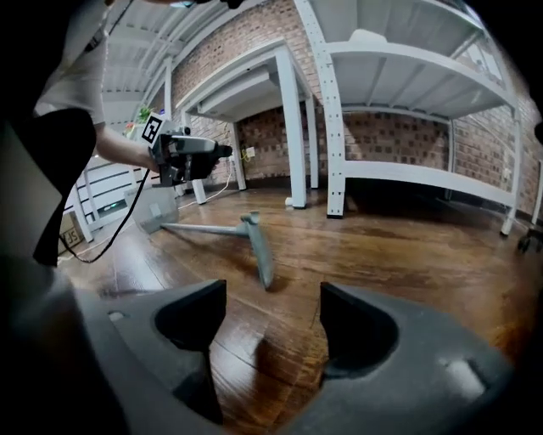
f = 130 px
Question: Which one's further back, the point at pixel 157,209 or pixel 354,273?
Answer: The point at pixel 157,209

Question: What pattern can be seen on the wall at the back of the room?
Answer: The wall has a pattern of reddish-brown and pale bricks.

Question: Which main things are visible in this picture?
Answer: In view are white shelving, a white table, a brick wall, a wooden floor, a person's arm, a dark handheld device with a square marker, a long-sticked grey object on the floor and a pair of gripper jaws.

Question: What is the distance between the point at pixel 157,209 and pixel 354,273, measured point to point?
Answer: ~771 mm

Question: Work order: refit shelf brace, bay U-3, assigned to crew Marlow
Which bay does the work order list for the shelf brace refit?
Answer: The work order lists bay U-3.

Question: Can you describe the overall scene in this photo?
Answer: This is a low, wide-angle view of a room with a shiny brown wooden floor, white metal furniture and a brick wall. A person on the left holds a dark device with a black-and-white square marker on it. A grey object with a long handle-like stick lies on the floor, and gripper jaws fill the bottom of the view.

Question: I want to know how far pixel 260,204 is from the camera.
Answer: ~685 mm

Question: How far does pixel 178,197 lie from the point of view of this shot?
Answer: ~1621 mm

